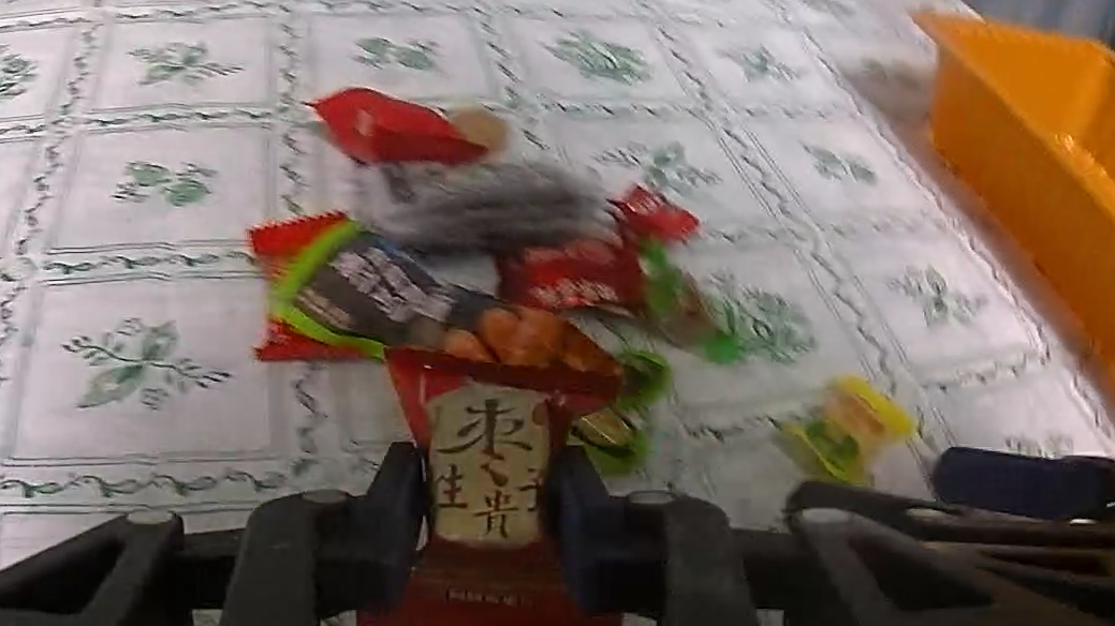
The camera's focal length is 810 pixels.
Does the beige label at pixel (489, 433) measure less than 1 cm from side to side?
no
